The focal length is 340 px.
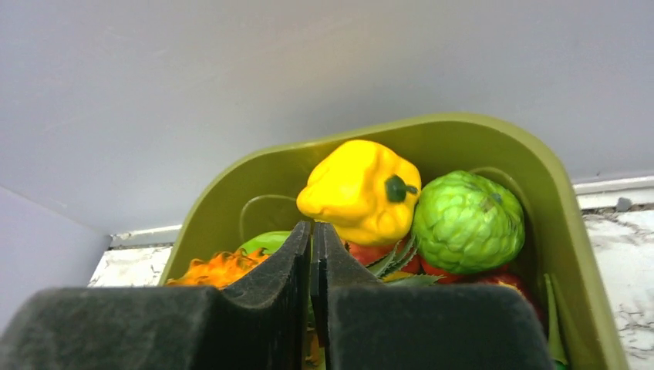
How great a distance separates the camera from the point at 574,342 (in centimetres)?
17.4

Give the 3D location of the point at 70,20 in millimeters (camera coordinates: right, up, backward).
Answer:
(-196, 127, -250)

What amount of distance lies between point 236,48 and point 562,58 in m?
0.234

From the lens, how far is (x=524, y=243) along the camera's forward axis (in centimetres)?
22.9

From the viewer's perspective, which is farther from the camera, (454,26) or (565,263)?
(454,26)

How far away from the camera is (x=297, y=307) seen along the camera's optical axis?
0.086 meters

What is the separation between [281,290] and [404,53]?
215 mm

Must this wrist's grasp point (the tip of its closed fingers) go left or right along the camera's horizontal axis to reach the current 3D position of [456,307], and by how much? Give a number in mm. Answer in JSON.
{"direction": "right", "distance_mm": 19}

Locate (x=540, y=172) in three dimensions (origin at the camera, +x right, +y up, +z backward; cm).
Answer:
(12.0, 0.9, -18.8)

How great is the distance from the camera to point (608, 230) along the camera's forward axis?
29.9cm

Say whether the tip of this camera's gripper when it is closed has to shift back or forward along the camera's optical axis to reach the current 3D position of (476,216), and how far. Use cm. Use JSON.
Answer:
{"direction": "forward", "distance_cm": 5.4}

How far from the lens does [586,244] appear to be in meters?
0.156

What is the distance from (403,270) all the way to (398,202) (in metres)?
0.068

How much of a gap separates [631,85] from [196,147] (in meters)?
0.390

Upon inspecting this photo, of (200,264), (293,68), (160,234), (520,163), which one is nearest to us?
(520,163)

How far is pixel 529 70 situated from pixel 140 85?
12.63 inches

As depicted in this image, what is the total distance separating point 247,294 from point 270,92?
0.788 ft

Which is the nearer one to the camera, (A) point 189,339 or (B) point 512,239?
(A) point 189,339

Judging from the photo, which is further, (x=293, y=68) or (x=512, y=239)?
(x=293, y=68)

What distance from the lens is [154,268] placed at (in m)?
0.531

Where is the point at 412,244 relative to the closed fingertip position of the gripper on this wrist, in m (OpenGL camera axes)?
(0.067, -0.023, -0.093)

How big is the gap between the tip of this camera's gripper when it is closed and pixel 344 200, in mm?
78

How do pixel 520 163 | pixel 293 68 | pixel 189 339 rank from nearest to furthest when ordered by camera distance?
pixel 189 339, pixel 520 163, pixel 293 68

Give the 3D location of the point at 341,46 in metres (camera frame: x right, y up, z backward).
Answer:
(0.009, 0.102, -0.242)

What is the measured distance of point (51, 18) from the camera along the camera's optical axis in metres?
0.252

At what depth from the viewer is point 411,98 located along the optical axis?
0.274m

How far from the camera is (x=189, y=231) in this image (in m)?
0.282
